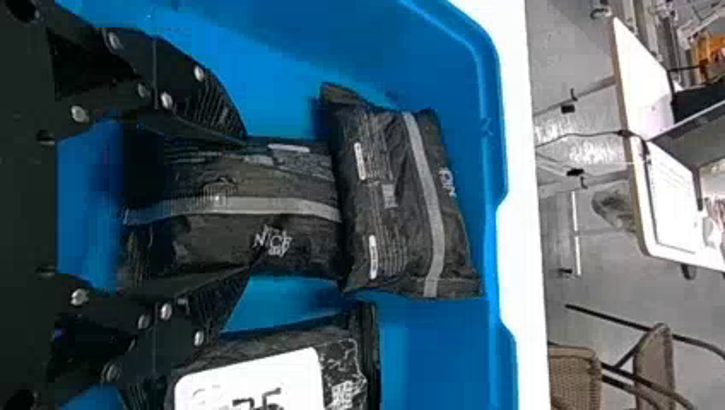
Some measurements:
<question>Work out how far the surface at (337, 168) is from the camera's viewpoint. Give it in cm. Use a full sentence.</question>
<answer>Measured from the camera, the surface at (337, 168) is 22.0 centimetres away.</answer>
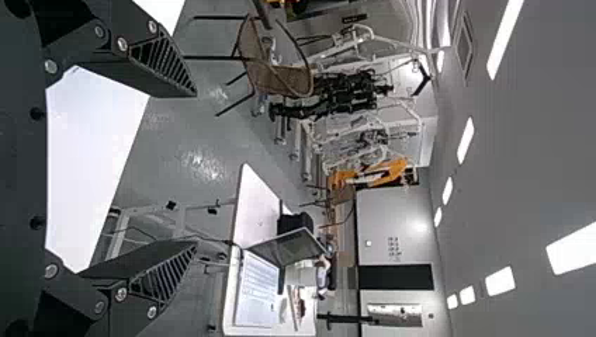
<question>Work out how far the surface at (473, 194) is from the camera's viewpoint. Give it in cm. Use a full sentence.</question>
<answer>Measured from the camera, the surface at (473, 194) is 548.0 centimetres away.</answer>
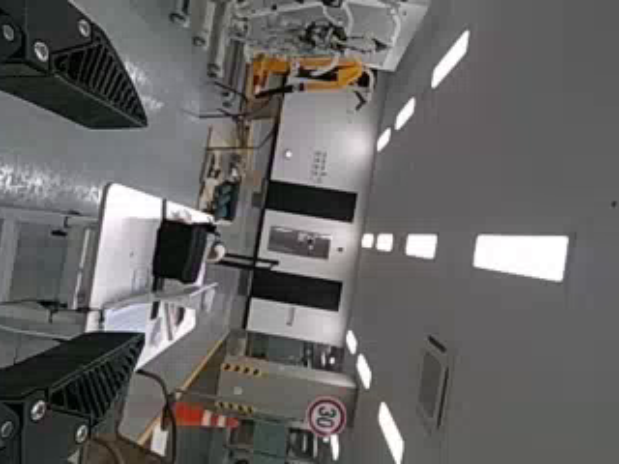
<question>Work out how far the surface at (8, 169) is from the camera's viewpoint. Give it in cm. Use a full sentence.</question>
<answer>Measured from the camera, the surface at (8, 169) is 164.1 centimetres away.</answer>
